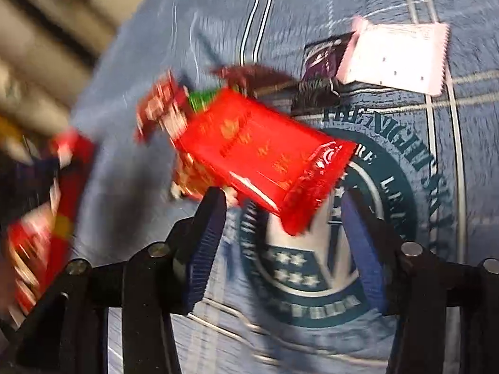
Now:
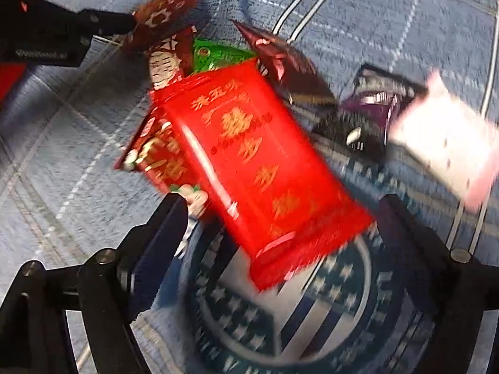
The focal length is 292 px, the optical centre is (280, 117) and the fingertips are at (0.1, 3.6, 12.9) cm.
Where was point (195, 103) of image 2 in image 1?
[200, 130]
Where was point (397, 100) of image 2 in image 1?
[328, 52]
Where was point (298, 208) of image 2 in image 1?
[293, 162]
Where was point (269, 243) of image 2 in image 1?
[284, 197]
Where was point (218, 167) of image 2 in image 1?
[229, 163]
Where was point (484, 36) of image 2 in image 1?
out of view
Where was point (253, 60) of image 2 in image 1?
[228, 86]
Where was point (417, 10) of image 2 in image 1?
out of view
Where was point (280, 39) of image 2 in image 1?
[245, 65]
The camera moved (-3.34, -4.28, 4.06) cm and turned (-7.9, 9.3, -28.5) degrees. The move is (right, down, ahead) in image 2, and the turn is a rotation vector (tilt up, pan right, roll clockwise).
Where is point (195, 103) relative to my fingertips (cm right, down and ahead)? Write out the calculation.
Same point in image 1: (200, 130)
Lens distortion: small
Without the rotation = (200, 130) rotated by (7.9, -9.3, 28.5) degrees = (161, 36)
Parallax in y = 36 - 103 = -67 px
Pixels from centre = 36 - 117 = -81 px
Depth = (focal length * move down - pixels from centre * move ahead) / parallax = (292 * (-4.28) - (-81) * 4.06) / (-67) = (-1249.76 - (-328.86)) / (-67) = -920.9 / (-67) = 13.7 cm
Right of the camera = (x - centre x) * depth / focal length = (195 - 280) * 13.7 / 292 = -4.0 cm
Down from the camera = (y - centre y) * depth / focal length = (103 - 117) * 13.7 / 292 = -0.7 cm
From the fingertips = (right, down, depth) - fingertips = (-4.0, -0.7, 13.7) - (0.1, 3.6, 12.9) = (-4.1, -4.3, 0.8) cm
Would closing now pinch that exact spot? no
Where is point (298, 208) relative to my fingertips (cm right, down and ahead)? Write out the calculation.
Same point in image 1: (293, 162)
Lens distortion: small
Without the rotation = (293, 162) rotated by (7.9, -9.3, 28.5) degrees = (234, 112)
Parallax in y = 112 - 208 = -96 px
Pixels from centre = 112 - 117 = -5 px
Depth = (focal length * move down - pixels from centre * move ahead) / parallax = (292 * (-4.28) - (-5) * 4.06) / (-96) = (-1249.76 - (-20.3)) / (-96) = -1229.46 / (-96) = 12.8 cm
Right of the camera = (x - centre x) * depth / focal length = (298 - 280) * 12.8 / 292 = 0.8 cm
Down from the camera = (y - centre y) * depth / focal length = (208 - 117) * 12.8 / 292 = 4.0 cm
From the fingertips = (right, down, depth) - fingertips = (0.8, 4.0, 12.8) - (0.1, 3.6, 12.9) = (0.7, 0.4, -0.1) cm
Would closing now pinch that exact spot? yes
